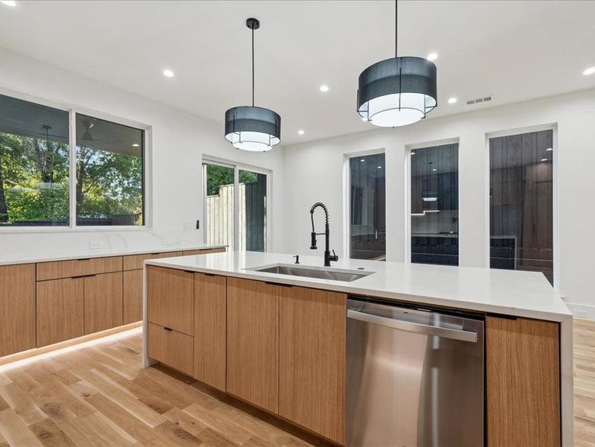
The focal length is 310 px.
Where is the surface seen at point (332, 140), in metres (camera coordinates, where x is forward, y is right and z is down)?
(6.02, 0.71, -1.64)

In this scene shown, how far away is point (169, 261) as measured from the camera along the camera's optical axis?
2.61m

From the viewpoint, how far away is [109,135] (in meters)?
4.02

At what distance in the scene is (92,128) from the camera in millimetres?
3868

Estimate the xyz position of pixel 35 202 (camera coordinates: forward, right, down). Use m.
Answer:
(3.35, -2.75, -0.22)

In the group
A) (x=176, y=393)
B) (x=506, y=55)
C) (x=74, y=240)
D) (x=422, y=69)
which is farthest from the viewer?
(x=74, y=240)

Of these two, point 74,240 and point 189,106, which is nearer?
point 74,240

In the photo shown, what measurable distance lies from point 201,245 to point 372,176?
3230mm

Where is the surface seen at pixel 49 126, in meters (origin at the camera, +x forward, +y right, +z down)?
(3.49, -2.72, -1.07)

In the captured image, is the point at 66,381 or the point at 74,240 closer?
the point at 66,381

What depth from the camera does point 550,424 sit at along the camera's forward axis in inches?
42.2

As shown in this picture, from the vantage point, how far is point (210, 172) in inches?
209

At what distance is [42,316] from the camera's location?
2930 mm

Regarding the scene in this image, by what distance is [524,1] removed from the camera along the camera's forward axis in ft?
7.51

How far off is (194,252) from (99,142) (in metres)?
1.79

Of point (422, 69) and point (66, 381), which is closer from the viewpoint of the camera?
point (422, 69)

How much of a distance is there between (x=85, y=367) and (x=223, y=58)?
3.18 meters

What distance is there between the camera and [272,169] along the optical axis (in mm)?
6464

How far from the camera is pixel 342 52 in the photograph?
3.06 metres

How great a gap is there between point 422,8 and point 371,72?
1169 mm

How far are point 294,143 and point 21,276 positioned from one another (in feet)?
16.0

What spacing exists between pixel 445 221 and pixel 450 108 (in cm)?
172

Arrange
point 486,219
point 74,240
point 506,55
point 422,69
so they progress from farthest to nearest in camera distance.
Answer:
1. point 486,219
2. point 74,240
3. point 506,55
4. point 422,69
